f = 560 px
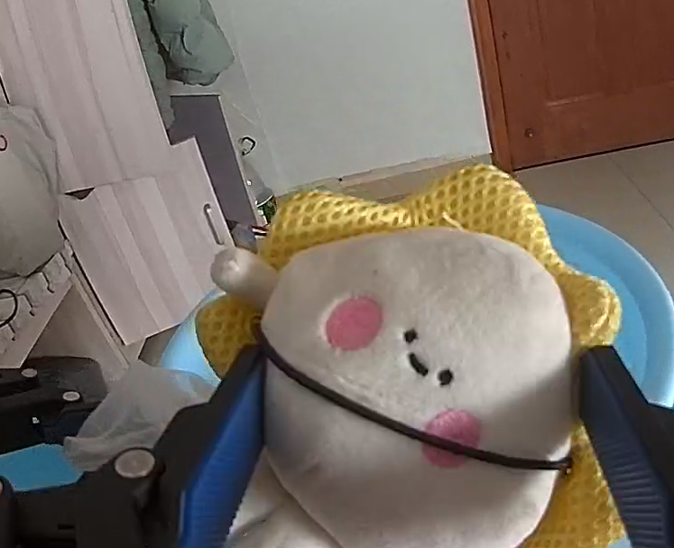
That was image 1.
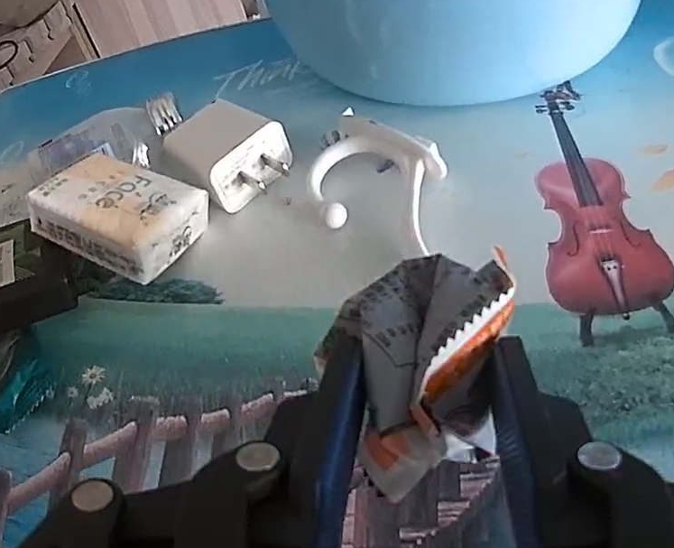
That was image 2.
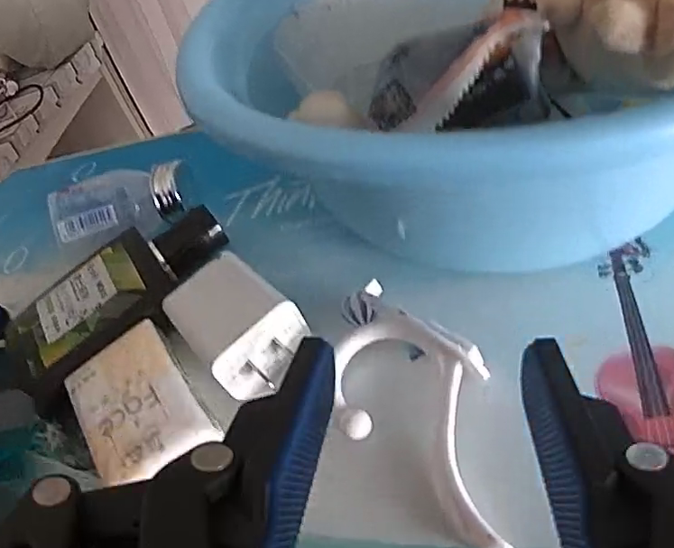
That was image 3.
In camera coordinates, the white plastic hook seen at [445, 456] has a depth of 16.4 cm.
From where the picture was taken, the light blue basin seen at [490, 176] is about 11.1 cm away.
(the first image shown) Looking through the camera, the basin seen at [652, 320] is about 21.4 cm away.
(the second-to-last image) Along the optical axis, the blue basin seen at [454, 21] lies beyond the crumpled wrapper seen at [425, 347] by 7.4 cm.
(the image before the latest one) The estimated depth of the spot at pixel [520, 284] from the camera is 17.7 cm.
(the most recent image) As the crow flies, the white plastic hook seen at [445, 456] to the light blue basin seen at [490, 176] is 9.4 cm.
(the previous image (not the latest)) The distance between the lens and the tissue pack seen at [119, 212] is 19.0 cm.
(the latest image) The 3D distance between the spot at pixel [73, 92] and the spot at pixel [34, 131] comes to 13.7 cm.
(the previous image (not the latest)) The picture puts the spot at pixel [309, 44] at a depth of 23.0 cm.
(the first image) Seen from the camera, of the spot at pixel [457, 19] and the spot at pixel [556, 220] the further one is the spot at pixel [457, 19].
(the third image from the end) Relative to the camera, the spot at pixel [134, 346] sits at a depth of 131.3 cm.
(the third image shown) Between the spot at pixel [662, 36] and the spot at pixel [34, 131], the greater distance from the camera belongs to the spot at pixel [34, 131].
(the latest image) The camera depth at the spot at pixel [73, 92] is 89.5 cm.
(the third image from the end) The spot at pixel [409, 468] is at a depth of 9.8 cm.
